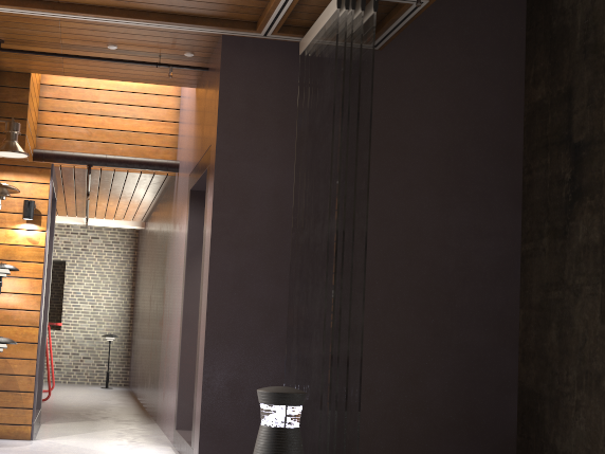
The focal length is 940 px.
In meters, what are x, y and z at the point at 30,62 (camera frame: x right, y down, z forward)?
(-2.21, -1.34, 7.47)

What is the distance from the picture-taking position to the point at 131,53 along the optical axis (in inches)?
281

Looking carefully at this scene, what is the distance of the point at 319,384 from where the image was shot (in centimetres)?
532

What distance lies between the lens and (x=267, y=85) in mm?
6635

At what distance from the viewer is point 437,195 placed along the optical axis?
6.84 m

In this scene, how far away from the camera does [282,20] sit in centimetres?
611

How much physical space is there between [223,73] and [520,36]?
2254mm

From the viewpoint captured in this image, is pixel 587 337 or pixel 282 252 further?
pixel 282 252

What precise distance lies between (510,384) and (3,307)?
4032 mm

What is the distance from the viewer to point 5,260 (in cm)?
763

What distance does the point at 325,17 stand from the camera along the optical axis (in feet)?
19.1

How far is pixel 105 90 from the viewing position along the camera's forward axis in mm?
9370

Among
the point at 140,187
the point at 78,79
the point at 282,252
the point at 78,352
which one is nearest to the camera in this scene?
the point at 282,252

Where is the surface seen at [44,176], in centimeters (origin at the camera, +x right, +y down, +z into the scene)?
(-217, -43, 775)

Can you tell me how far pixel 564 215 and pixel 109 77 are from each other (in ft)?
12.6

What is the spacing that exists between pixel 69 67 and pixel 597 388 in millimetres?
4666

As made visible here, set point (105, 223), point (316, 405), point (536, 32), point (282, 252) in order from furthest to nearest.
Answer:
point (105, 223), point (536, 32), point (282, 252), point (316, 405)

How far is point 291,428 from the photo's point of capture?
498 centimetres

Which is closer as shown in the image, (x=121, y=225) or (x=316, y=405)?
(x=316, y=405)

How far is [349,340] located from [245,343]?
124cm

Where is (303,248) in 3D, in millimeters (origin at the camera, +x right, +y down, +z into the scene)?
(1, 134, 5978)

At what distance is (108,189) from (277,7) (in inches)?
205

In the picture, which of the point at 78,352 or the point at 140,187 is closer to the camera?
the point at 140,187
